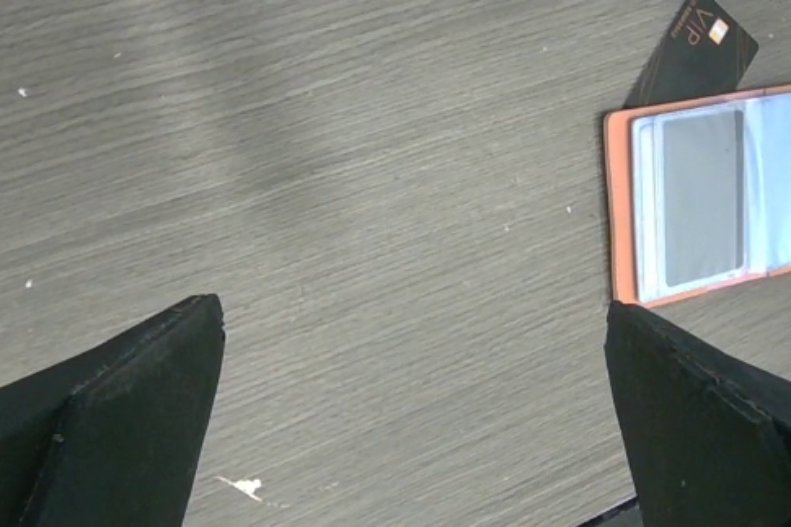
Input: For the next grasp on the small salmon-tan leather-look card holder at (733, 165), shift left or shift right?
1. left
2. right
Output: 2. right
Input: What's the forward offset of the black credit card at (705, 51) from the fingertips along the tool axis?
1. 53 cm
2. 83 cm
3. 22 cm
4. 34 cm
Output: 3. 22 cm
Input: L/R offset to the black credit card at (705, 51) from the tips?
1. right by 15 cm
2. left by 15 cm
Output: 1. right by 15 cm
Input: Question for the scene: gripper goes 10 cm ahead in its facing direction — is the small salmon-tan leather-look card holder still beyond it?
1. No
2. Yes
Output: 2. Yes
